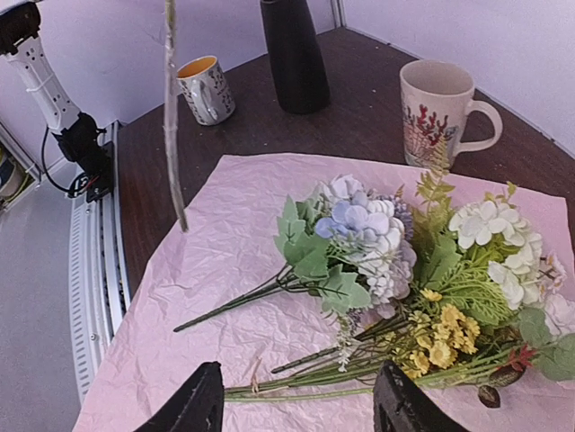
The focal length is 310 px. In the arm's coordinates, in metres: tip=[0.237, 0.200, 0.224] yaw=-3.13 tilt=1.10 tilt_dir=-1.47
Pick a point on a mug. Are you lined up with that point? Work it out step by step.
Mug: pixel (428, 99)
Going straight down, the gripper lands at: (336, 405)
Error right in the image ≈ 0.138 m
Error up in the image ≈ 0.265 m
Image right, in the arm's axes = (cos(yaw), sin(yaw)) = (cos(-3.13), sin(-3.13)) = (-1.000, -0.012)
Image up, in the arm's axes = (-sin(yaw), cos(yaw)) = (0.012, -1.000)
Move = error right × image right + error up × image up = 0.138 × (-1.000, -0.012) + 0.265 × (0.012, -1.000) = (-0.135, -0.267) m
New position = tip + move = (0.237, 0.200) + (-0.135, -0.267) = (0.102, -0.067) m
Length of the move = √((-0.135)² + (-0.267)²) = 0.299 m
Lined up (within 0.02 m)? 0.299 ≥ 0.02, so no
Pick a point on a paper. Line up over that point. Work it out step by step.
Paper: pixel (202, 267)
Going straight down, the gripper lands at: (336, 405)
Error right in the image ≈ -0.156 m
Error up in the image ≈ 0.168 m
Image right, in the arm's axes = (cos(yaw), sin(yaw)) = (cos(-3.13), sin(-3.13)) = (-1.000, -0.012)
Image up, in the arm's axes = (-sin(yaw), cos(yaw)) = (0.012, -1.000)
Move = error right × image right + error up × image up = -0.156 × (-1.000, -0.012) + 0.168 × (0.012, -1.000) = (0.158, -0.166) m
New position = tip + move = (0.237, 0.200) + (0.158, -0.166) = (0.395, 0.034) m
Length of the move = √(0.158² + (-0.166)²) = 0.229 m
Lined up to begin with (within 0.02 m)? 0.229 ≥ 0.02, so no
